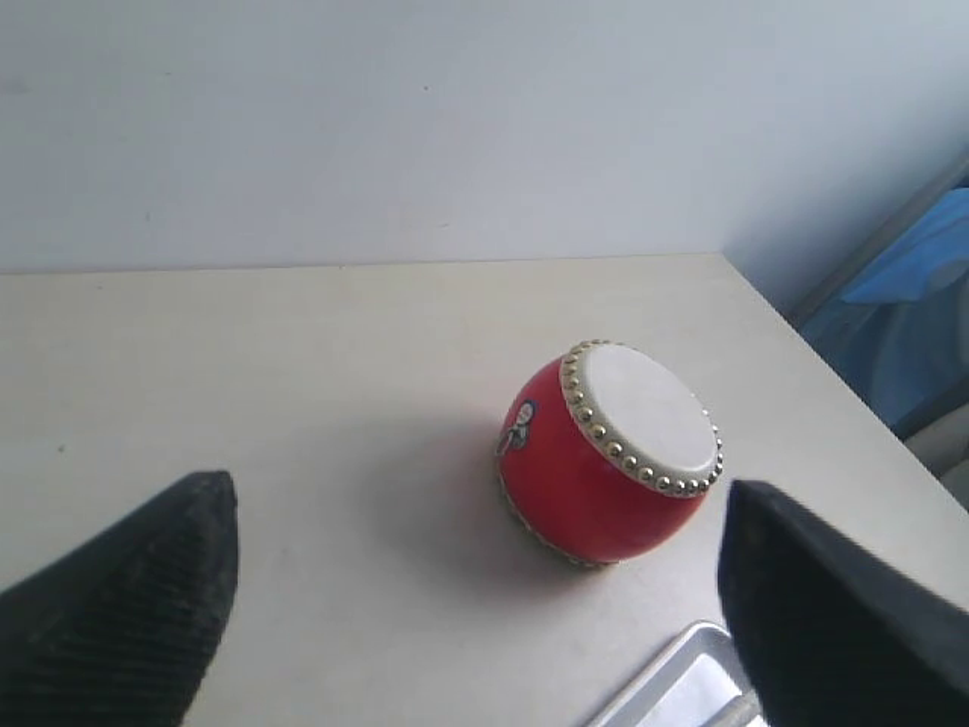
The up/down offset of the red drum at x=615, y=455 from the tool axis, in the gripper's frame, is 14.9 cm down.
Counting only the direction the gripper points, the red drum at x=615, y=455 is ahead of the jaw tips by 28.1 cm.
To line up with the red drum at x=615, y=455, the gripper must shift right.
